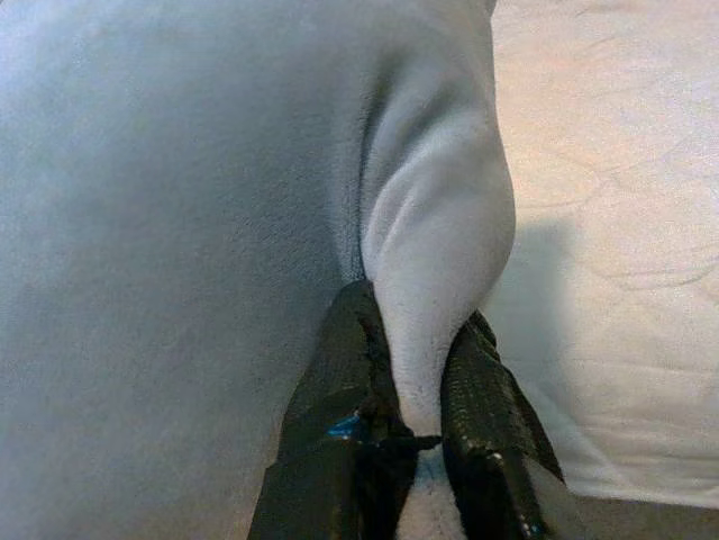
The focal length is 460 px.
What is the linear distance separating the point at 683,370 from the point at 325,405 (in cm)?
27.9

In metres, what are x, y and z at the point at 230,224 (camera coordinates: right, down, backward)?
(-0.027, -0.009, -0.097)

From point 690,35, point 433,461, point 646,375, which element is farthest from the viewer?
point 690,35

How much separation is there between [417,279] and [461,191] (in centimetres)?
2.3

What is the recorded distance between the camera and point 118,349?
3.52 inches

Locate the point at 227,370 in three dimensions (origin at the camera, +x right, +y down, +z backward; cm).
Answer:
(-2.7, 2.1, -9.2)

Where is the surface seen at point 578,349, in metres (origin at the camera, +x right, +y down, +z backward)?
(0.141, 0.054, -0.291)

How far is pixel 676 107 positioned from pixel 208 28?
0.442m

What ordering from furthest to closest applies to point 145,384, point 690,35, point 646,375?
point 690,35
point 646,375
point 145,384

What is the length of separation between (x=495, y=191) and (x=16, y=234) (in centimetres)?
10.2

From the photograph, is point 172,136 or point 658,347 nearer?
point 172,136

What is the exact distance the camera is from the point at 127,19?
109 mm

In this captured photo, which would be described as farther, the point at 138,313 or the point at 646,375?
the point at 646,375

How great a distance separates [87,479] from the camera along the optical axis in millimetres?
83

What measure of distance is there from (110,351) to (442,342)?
0.065m

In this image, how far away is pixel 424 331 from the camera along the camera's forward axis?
72 mm

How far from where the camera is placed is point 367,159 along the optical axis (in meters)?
0.099

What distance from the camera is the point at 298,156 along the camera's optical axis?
101mm

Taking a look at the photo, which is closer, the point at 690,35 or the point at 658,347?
the point at 658,347

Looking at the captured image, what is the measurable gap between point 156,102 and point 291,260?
4.6 centimetres

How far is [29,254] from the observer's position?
0.094 m

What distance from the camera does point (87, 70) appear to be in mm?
107

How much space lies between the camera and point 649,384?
0.876 ft
